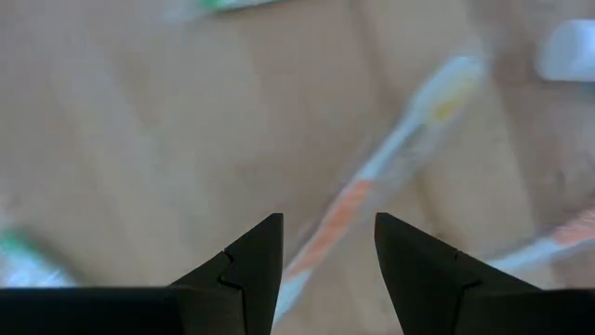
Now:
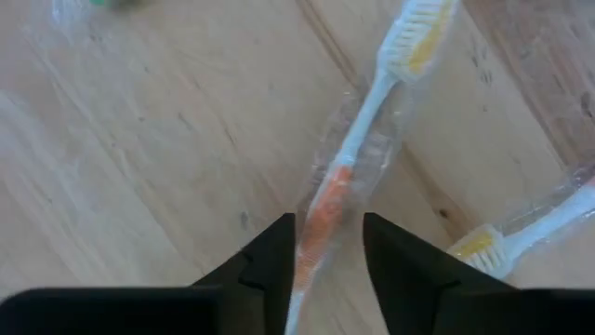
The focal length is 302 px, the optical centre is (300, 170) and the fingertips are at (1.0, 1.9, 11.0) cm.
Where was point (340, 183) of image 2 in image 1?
[359, 193]
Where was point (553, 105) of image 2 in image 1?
[535, 171]
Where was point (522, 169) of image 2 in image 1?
[505, 215]
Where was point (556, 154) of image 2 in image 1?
[532, 209]
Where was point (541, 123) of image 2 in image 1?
[525, 183]
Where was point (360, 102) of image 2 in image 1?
[391, 132]
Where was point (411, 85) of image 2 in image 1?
[433, 128]
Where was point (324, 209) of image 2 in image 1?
[340, 211]
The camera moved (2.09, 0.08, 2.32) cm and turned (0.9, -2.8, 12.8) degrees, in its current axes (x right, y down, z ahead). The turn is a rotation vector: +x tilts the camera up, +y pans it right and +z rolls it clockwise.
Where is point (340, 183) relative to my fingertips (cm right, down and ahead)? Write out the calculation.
In image 1: (359, 193)
Lens distortion: small
Corrected for the turn = (359, 193) rotated by (-0.9, 2.8, -12.8) degrees = (379, 183)
Shift in x = 379 - 340 = 39 px
Pixels from centre = 379 - 300 = 79 px
Depth = (focal length * move right - pixels from centre * move ahead) / shift = (302 * 2.09 - 79 * 2.32) / 39 = (631.18 - 183.28) / 39 = 447.9 / 39 = 11.5 cm
Right of the camera = (x - centre x) * depth / focal length = (340 - 300) * 11.5 / 302 = 1.5 cm
Down from the camera = (y - centre y) * depth / focal length = (183 - 170) * 11.5 / 302 = 0.5 cm
Offset = (right, down, depth) - fingertips = (1.5, 0.5, 11.5) - (1.0, 1.9, 11.0) = (0.5, -1.4, 0.5) cm
Between the fingers? maybe
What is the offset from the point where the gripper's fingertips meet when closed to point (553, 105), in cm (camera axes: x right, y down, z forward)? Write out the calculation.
In image 1: (535, 171)
Lens distortion: small, but there's too little parallax to triangulate reliably
Depth ≈ 10.5 cm
Right of the camera ≈ 9.0 cm
Down from the camera ≈ -2.3 cm
Offset = (right, down, depth) - fingertips = (9.0, -2.3, 10.5) - (1.0, 1.9, 11.0) = (8.0, -4.2, -0.5) cm
Between the fingers? no
